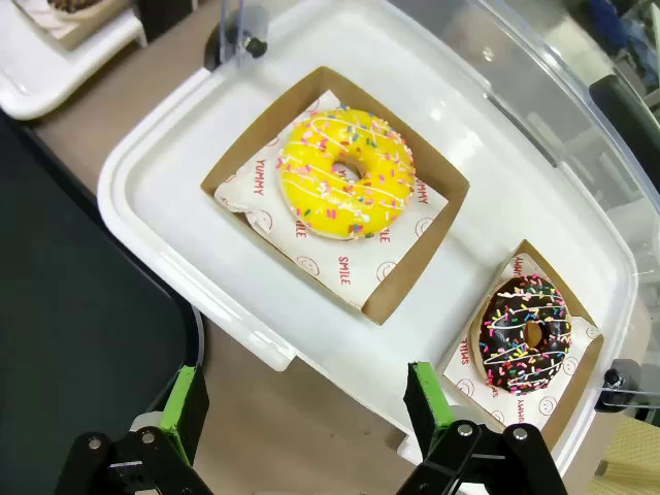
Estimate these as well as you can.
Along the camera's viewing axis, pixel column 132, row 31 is 24 centimetres out.
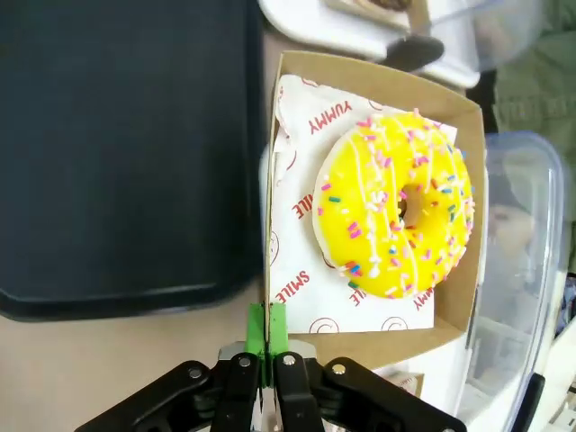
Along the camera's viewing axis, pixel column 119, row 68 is 22 centimetres out.
